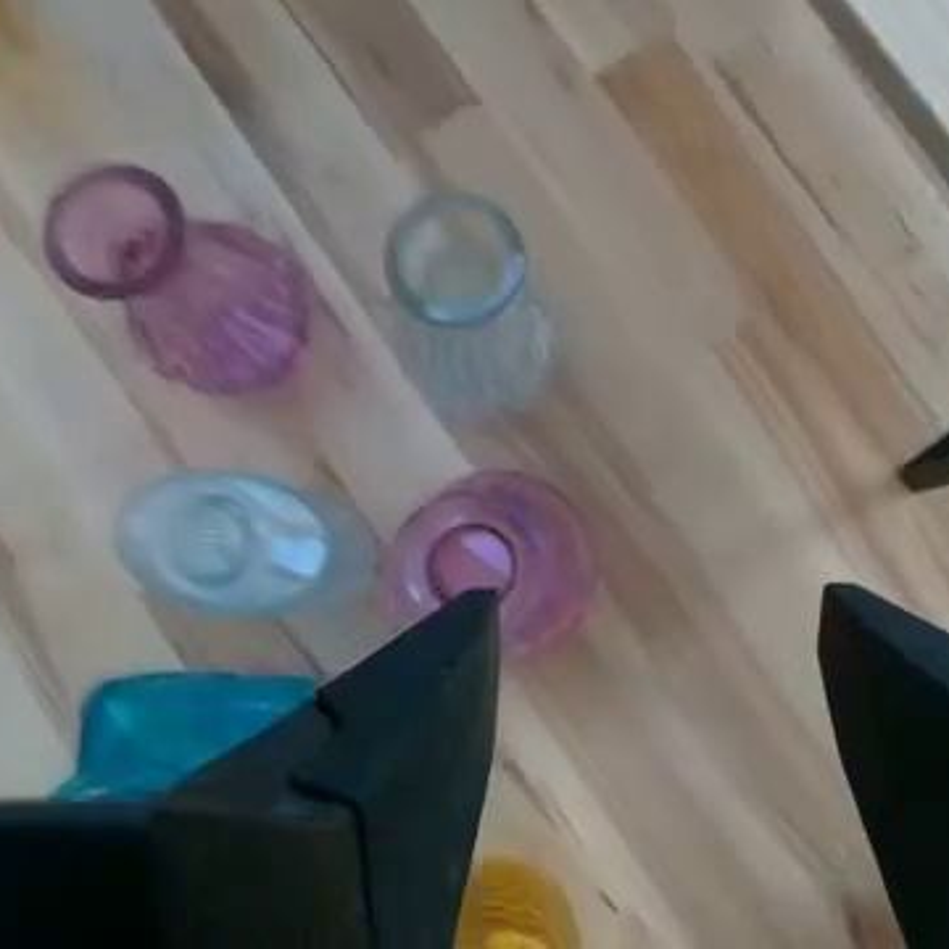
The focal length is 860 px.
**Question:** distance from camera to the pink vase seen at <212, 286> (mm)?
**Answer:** about 267 mm

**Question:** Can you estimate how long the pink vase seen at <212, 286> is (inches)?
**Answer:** about 3.6 in

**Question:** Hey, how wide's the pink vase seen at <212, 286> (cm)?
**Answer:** about 4.5 cm

